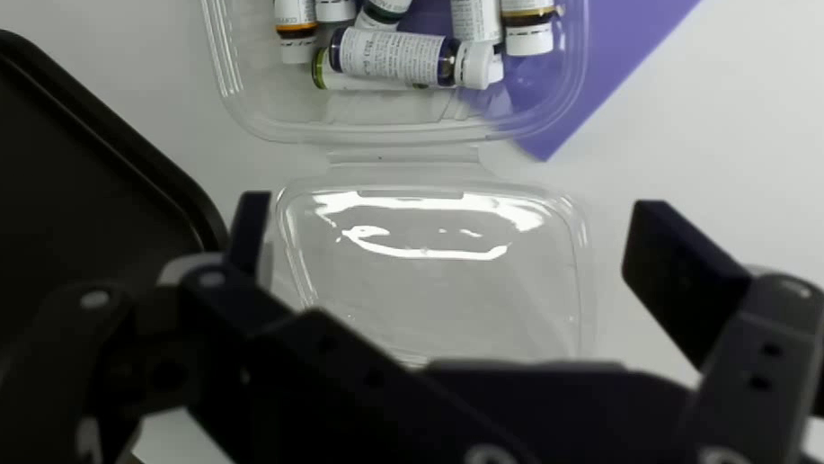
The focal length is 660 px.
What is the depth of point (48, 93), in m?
0.464
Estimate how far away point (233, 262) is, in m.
0.126
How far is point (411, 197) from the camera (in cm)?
39.0
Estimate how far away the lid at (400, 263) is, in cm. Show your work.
Actual size ≈ 18.3 cm
Edge pixels: (291, 268), (584, 256)
Size in pixels = √((584 − 291)² + (268 − 256)²) = 293 px
Distance from the camera = focal length × actual size ÷ size in pixels = 660 × 18.3 ÷ 293 = 41.2 cm
